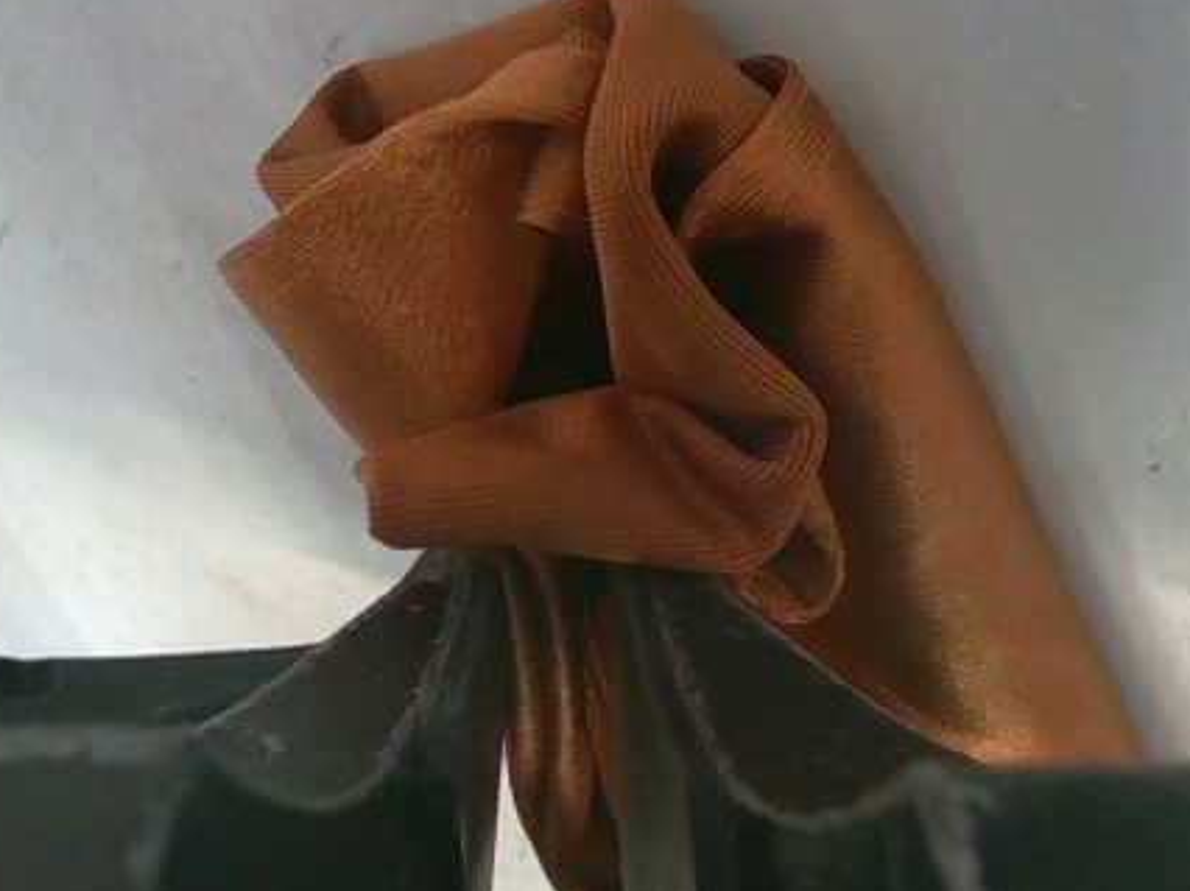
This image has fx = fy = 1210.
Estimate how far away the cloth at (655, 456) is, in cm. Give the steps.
True span ~ 5.0 cm
Endpoints: (484, 549), (939, 304)
Span in pixels = sqrt((939 - 484)**2 + (549 - 304)**2) = 517 px
Depth = focal length * true span / span in pixels = 1210 * 5.0 / 517 = 11.7 cm
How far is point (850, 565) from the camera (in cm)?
12.1
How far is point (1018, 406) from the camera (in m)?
0.116
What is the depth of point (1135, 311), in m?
0.103
